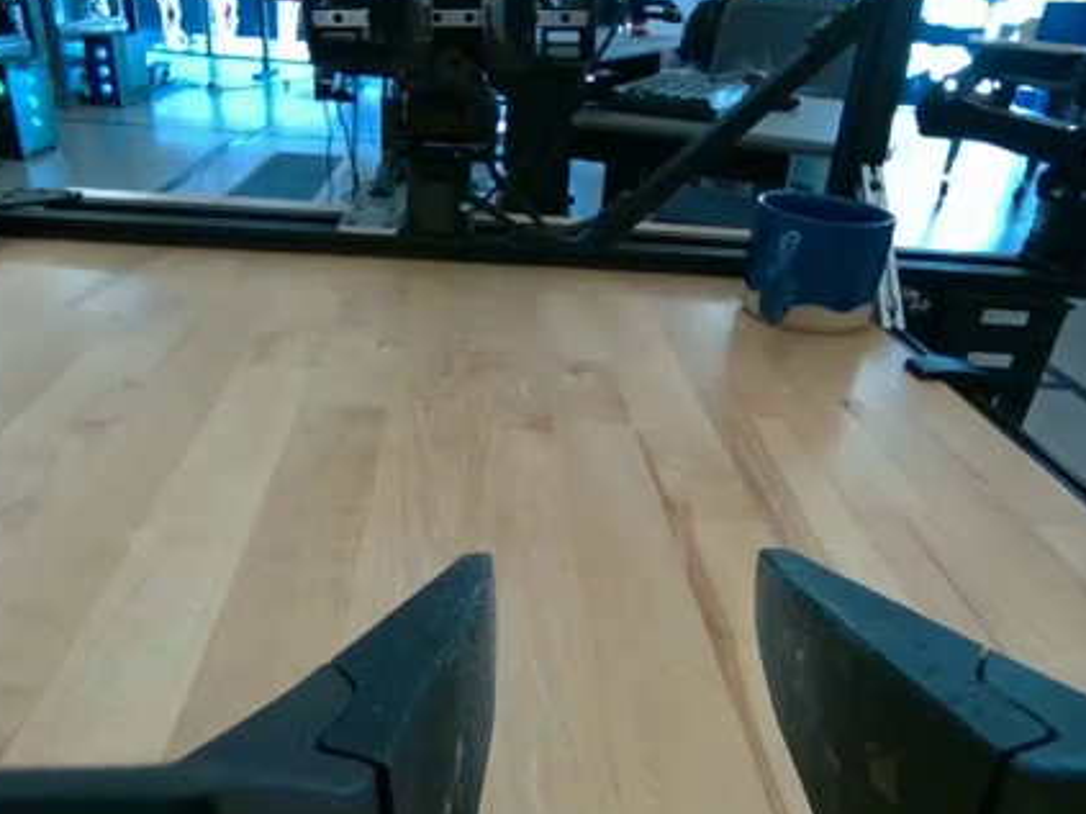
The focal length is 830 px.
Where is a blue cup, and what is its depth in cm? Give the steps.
Position in the image: (820, 247)
Edge pixels: (751, 251), (880, 272)
Apparent span = sqrt((880 - 751)^2 + (272 - 251)^2) = 131 px
Actual span: about 9.5 cm
Depth = focal length * actual span / apparent span = 830 * 9.5 / 131 = 60.2 cm
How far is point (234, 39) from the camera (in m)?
4.44
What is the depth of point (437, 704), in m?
0.07
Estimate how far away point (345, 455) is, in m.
0.42
